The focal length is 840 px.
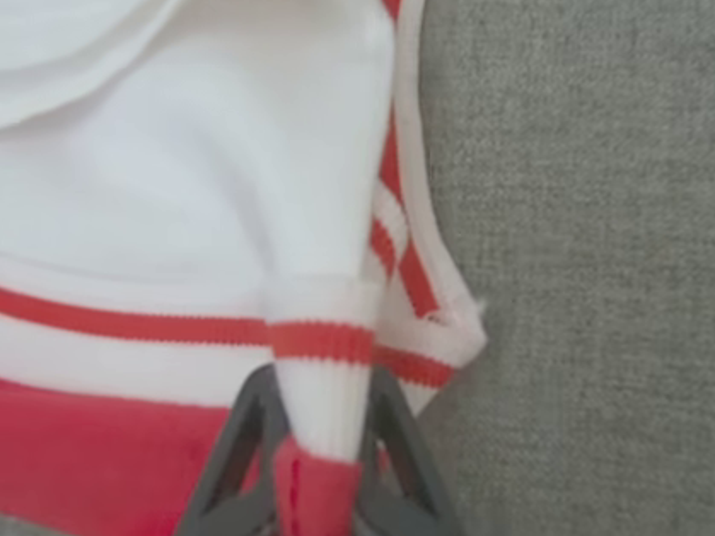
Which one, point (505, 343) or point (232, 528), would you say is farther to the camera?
point (505, 343)

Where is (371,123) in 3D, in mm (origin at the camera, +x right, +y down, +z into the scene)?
(2, -19, 109)

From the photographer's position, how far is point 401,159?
12.9 cm

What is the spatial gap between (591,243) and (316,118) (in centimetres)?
4.4

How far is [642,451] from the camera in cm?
11.0

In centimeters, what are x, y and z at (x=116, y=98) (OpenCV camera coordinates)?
(-3.4, -2.4, 12.0)

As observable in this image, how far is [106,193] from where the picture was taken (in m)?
0.124

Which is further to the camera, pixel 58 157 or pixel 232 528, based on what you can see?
pixel 58 157

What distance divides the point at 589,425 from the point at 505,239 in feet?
0.097

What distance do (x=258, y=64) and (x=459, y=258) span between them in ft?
0.132

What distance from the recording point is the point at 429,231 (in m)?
0.126

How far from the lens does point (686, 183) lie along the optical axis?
122 millimetres

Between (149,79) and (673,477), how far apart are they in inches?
3.48

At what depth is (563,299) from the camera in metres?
0.120

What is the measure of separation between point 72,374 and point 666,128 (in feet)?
0.314

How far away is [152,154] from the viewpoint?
120 millimetres

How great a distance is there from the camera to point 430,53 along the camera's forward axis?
0.139m

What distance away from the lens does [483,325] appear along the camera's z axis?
12.1 centimetres

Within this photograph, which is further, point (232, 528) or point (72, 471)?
point (72, 471)

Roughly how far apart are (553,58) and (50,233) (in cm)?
8.3

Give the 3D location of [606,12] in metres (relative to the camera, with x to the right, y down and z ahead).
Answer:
(0.039, -0.040, 0.135)
